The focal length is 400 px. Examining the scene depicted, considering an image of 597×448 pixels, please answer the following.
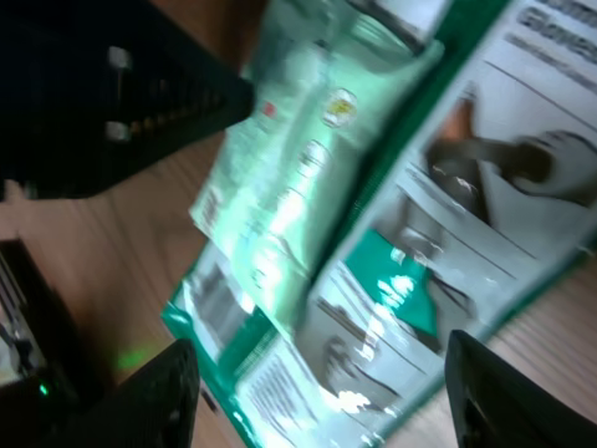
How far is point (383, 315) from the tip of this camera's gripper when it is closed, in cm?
6.2

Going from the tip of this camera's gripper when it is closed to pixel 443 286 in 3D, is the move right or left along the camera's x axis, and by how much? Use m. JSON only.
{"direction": "right", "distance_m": 0.046}

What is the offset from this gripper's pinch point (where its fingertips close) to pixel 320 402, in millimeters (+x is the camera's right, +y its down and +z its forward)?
(6, 42, 78)

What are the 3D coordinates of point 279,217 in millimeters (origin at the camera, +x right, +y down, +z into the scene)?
(-8, -3, 165)

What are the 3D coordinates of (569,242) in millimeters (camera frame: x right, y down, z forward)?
(83, 6, 120)

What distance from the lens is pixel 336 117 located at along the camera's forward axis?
14.3 centimetres

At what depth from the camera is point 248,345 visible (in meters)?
0.205

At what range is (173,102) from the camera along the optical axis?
5.52 inches

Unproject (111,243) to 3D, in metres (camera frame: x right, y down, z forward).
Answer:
(-0.145, 0.015, 0.319)

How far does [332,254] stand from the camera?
0.165 metres

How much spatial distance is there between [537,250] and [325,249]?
7.7 centimetres

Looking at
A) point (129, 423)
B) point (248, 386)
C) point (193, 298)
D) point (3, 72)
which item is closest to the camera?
point (129, 423)

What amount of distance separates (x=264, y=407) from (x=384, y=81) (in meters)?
0.159

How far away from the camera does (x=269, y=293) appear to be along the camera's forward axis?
0.179 metres

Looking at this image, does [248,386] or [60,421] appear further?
[60,421]

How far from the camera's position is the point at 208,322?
0.747 feet

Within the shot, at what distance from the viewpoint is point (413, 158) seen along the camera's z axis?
140 mm

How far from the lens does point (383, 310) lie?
15.0cm

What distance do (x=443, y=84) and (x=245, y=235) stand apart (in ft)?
0.329

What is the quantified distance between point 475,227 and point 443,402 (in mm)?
72

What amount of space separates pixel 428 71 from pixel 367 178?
4.3 centimetres

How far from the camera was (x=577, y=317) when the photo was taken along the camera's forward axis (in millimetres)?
123

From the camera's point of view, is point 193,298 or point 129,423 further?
point 193,298

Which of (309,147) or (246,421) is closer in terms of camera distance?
(309,147)

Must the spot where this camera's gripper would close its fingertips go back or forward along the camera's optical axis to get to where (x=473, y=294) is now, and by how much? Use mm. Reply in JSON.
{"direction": "forward", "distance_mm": 38}

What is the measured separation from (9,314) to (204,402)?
299 millimetres

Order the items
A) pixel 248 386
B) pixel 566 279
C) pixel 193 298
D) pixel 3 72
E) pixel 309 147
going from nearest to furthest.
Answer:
pixel 3 72, pixel 566 279, pixel 309 147, pixel 248 386, pixel 193 298
